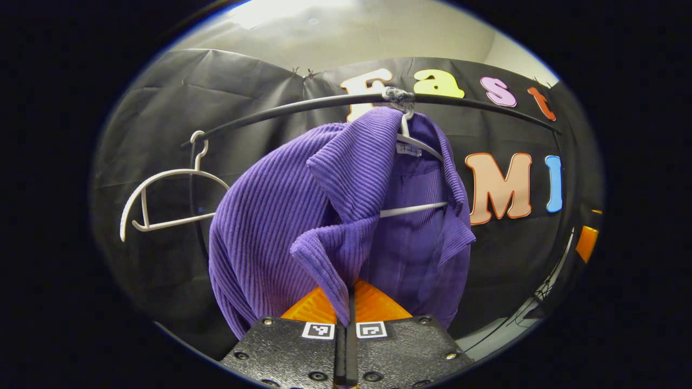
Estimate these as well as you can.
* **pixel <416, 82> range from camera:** 553 millimetres
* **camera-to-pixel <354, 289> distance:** 107 millimetres
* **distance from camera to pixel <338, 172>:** 95 millimetres
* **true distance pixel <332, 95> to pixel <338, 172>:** 864 millimetres
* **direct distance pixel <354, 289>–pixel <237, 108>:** 733 millimetres
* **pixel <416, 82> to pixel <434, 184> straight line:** 678 millimetres
